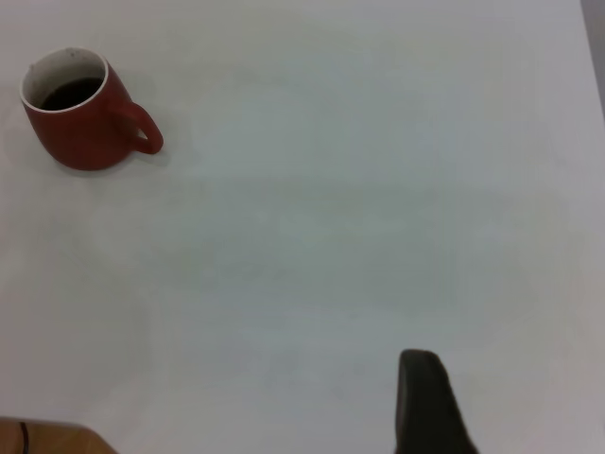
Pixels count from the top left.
**How far should the jaws open to grab the red cup at 91,134?**
Around 9.4 centimetres.

**I want to know how far the red cup at 91,134 is from the camera.**
Around 53.3 centimetres.

